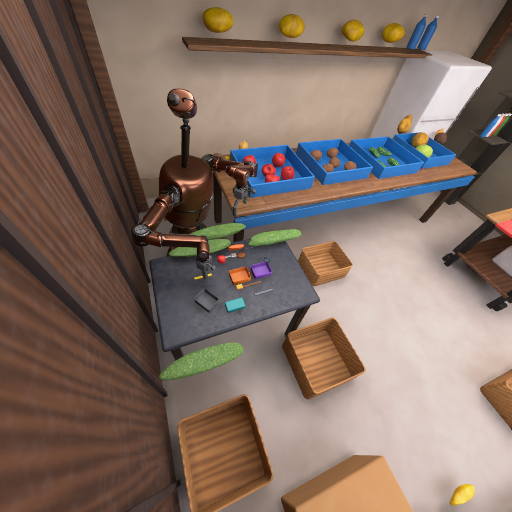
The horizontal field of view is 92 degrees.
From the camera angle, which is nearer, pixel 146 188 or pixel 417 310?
pixel 417 310

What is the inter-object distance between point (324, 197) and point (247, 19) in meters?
1.783

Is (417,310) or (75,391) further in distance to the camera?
(417,310)

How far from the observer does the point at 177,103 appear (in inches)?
51.97

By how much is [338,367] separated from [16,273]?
2.231 m

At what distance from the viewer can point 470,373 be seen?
2.235m

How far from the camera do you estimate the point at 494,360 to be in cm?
233.9

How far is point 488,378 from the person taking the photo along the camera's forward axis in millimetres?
2224

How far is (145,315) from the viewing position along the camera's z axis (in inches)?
73.92

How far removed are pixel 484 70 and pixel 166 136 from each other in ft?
12.144

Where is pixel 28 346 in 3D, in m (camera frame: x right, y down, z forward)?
(-0.463, 0.184, 0.499)

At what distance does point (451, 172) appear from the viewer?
2800 mm

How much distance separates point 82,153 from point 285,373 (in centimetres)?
204.9

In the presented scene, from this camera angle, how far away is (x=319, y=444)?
1.788 m

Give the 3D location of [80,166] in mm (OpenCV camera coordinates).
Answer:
(-810, -413, 1131)

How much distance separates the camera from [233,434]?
176.1 cm

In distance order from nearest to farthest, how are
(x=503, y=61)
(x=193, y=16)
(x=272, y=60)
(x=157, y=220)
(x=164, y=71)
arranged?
(x=157, y=220) < (x=193, y=16) < (x=164, y=71) < (x=272, y=60) < (x=503, y=61)

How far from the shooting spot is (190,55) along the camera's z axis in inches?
90.62

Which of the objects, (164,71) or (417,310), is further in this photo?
(417,310)

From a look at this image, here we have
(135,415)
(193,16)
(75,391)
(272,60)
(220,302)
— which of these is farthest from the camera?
(272,60)

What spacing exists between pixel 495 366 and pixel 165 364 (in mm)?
3009

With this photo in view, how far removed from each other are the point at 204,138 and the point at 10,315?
2908 millimetres

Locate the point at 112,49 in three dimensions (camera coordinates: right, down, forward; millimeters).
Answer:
(-1220, -1755, 2084)
